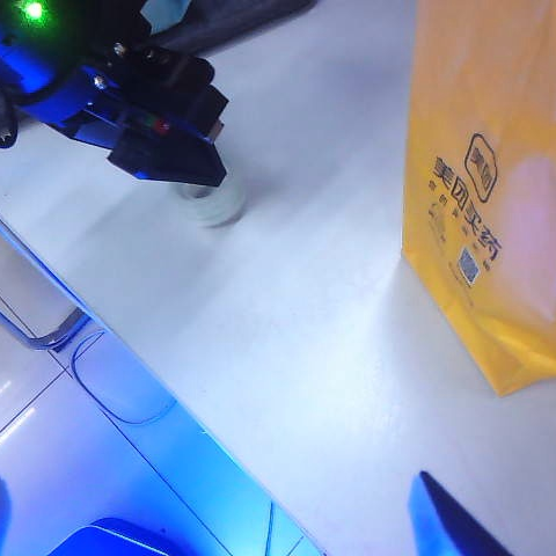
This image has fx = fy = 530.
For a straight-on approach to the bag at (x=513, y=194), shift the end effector 9 centimeters right and 2 centimeters up.
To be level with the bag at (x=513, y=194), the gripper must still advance 9 centimeters.
